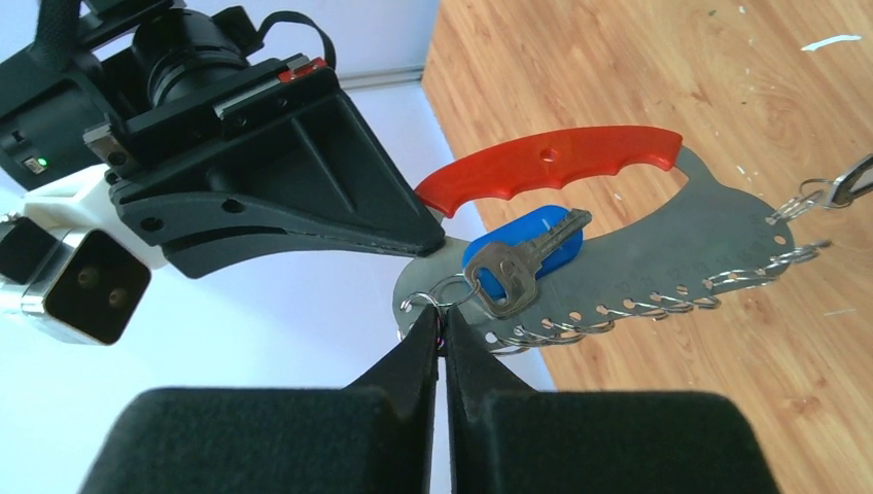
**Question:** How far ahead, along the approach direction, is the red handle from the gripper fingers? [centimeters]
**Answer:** 6.5 cm

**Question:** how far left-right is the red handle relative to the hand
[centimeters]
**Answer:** right 4.0 cm

